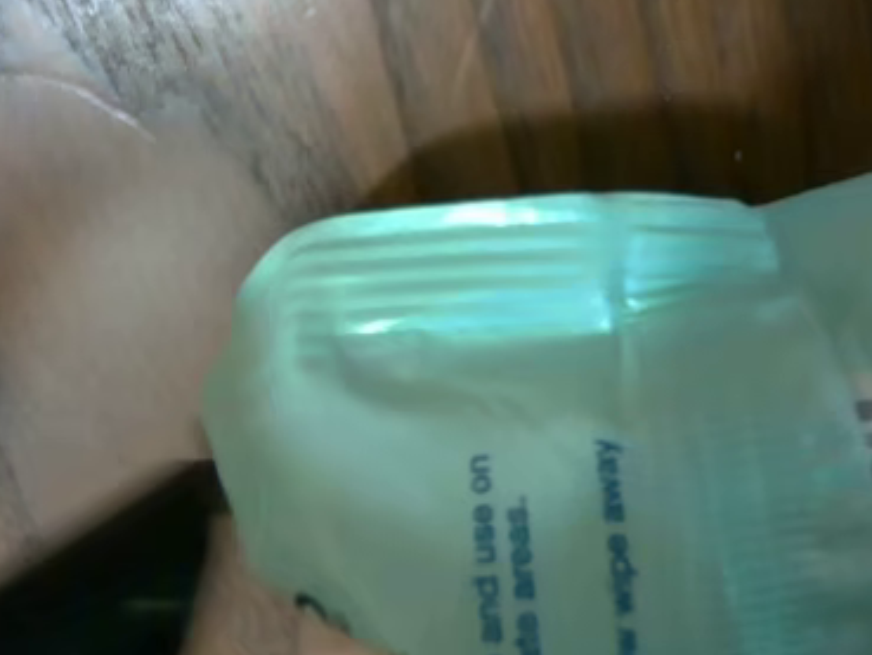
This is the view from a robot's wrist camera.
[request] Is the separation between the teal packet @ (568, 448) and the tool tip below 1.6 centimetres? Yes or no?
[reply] No.
